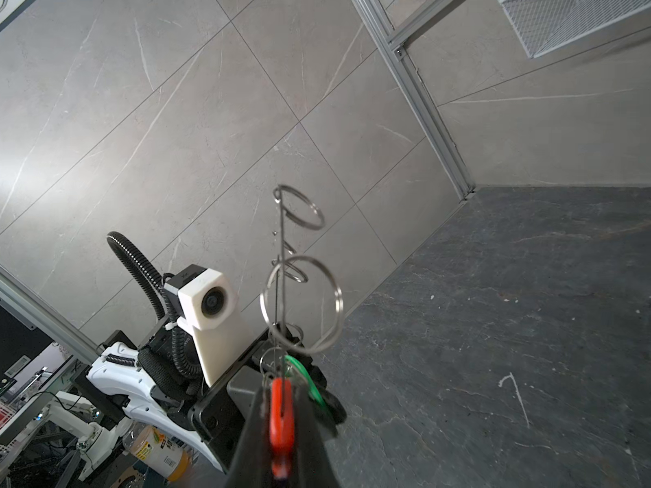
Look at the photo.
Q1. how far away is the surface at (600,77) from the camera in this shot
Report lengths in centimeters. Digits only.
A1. 50.1

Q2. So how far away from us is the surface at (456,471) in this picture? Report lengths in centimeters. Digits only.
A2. 37.8

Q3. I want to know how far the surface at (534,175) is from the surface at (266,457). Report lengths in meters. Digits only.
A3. 0.811

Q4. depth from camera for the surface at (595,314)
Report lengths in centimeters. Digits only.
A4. 42.9

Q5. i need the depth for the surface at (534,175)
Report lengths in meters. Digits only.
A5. 0.694

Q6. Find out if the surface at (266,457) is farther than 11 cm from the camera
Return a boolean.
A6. False

